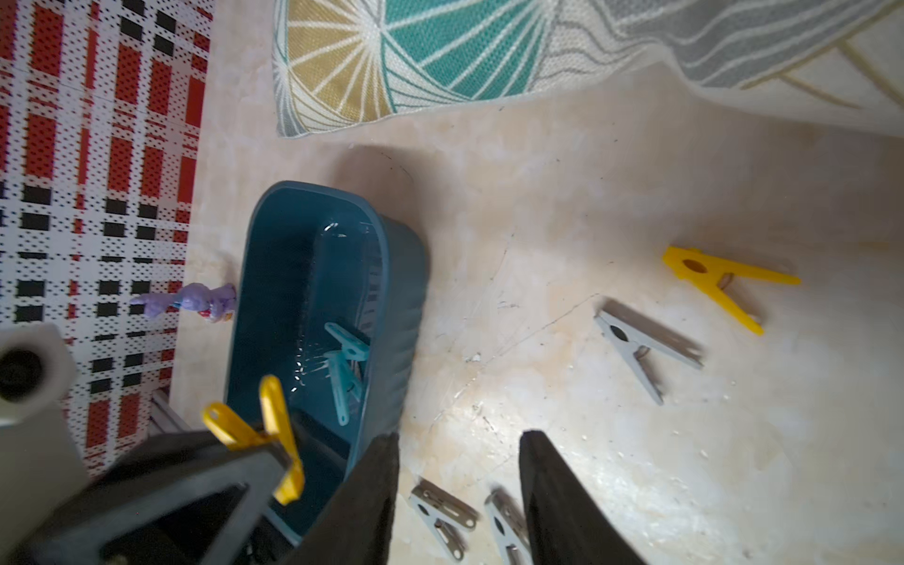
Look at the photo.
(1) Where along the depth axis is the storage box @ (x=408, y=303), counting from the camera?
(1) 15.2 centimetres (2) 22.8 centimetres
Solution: (2)
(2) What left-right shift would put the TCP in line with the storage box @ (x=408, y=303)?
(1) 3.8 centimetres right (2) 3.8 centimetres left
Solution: (2)
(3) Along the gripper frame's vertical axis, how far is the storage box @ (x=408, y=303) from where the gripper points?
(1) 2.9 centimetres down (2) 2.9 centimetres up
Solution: (1)
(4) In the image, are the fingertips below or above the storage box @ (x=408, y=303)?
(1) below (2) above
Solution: (1)
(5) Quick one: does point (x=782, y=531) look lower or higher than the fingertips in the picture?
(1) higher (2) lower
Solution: (2)
